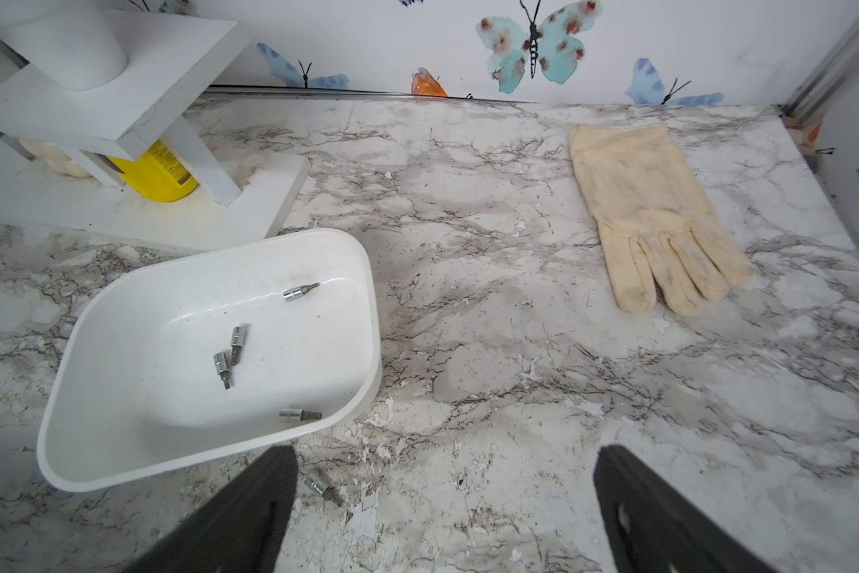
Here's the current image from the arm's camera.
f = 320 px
Q1. The cream glove: left or right of the hand? Answer in a sentence.
A1. I'd say right.

Q2. How deep is the cream glove relative to the fingertips, in the gripper's pointing direction (inches)? Answer in a sentence.
A2. It's 11.8 inches.

